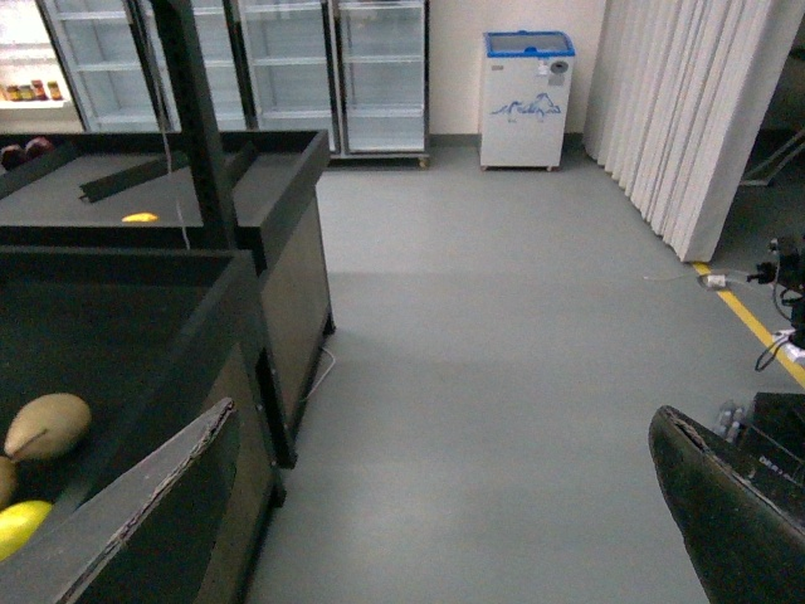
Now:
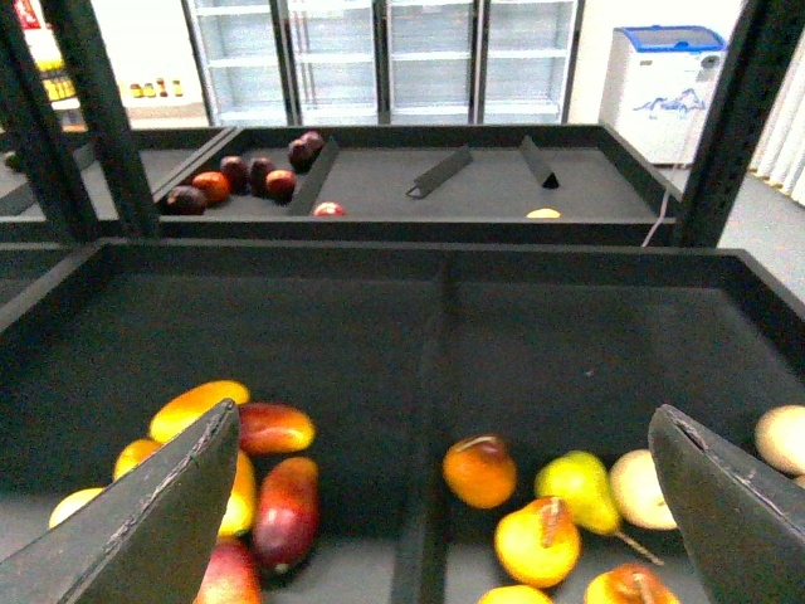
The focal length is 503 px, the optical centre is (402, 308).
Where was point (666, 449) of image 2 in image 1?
on the gripper
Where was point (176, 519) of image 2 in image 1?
on the gripper
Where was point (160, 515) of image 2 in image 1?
on the gripper
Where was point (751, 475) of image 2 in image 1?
on the gripper
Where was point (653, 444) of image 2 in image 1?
on the gripper
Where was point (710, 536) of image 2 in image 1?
on the gripper
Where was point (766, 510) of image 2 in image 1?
on the gripper
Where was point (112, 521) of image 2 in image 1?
on the gripper
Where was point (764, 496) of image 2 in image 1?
on the gripper
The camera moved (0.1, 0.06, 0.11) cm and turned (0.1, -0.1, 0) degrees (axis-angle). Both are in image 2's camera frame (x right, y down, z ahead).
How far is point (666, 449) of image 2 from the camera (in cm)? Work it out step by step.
Same point in image 1: it moves with the camera, so can't triangulate
Estimated depth ~ 9.5 cm
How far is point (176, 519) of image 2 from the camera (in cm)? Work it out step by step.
Same point in image 1: it moves with the camera, so can't triangulate
Estimated depth ~ 7.6 cm
